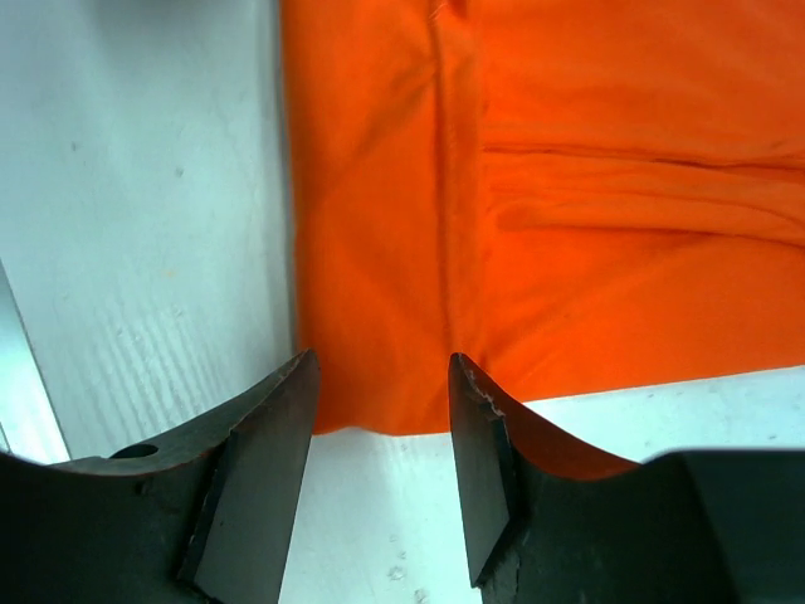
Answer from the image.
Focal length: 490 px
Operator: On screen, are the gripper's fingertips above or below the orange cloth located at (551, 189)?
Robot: The gripper's fingertips appear below the orange cloth located at (551, 189) in the frame.
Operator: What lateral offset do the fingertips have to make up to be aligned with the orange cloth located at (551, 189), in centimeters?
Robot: About 7.4 centimeters to the right.
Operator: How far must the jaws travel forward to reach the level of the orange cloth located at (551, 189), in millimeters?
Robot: 103 millimeters forward.
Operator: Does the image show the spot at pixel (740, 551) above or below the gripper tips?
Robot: In the image, the spot at pixel (740, 551) is below the gripper tips.
